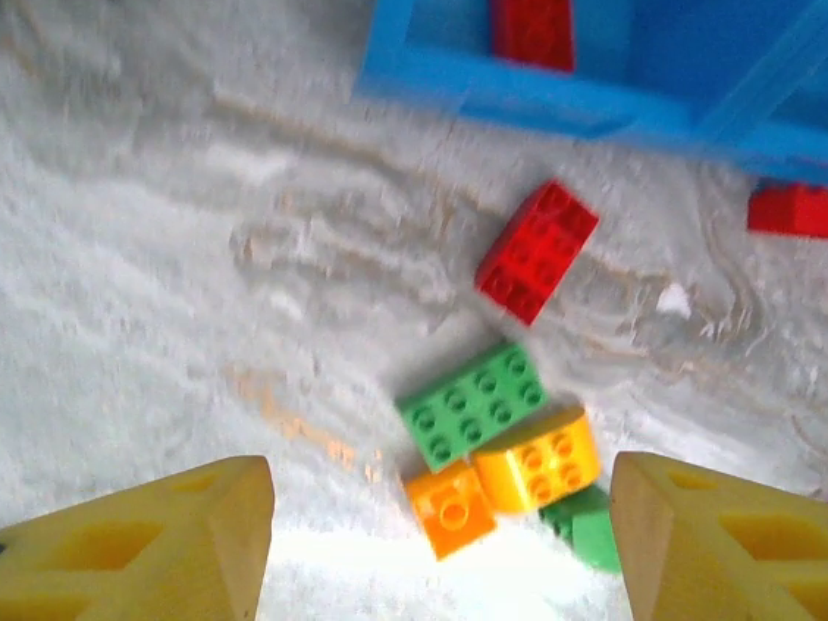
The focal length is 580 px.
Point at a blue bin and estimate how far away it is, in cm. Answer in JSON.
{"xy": [706, 15], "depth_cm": 24.0}
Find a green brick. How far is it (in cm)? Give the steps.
Pixel: (461, 411)
Opposite edges: (414, 439), (535, 369)
Size in the image = sqrt((535 - 414)^2 + (439 - 369)^2) = 140 px
Real size ≈ 6.4 cm
Depth = focal length * real size / size in the image = 580 * 6.4 / 140 = 26.5 cm
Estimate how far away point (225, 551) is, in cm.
7.5
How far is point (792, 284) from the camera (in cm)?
32.7
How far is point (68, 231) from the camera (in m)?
0.236
